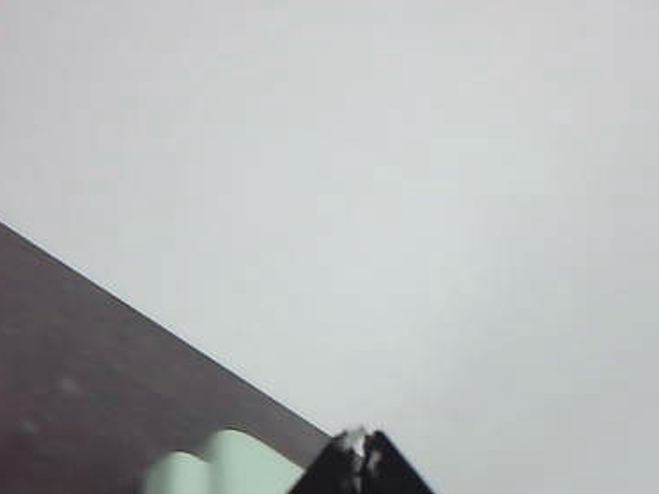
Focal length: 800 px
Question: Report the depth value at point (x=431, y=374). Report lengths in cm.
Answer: The camera is 82.0cm from point (x=431, y=374).

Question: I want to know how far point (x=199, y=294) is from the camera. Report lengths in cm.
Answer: Looks like 75.1cm.

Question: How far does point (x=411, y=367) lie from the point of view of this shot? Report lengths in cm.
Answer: Maybe 81.3cm.

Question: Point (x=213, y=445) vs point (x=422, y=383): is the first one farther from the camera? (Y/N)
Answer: N

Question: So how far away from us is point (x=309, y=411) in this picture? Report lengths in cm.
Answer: Estimated at 81.0cm.

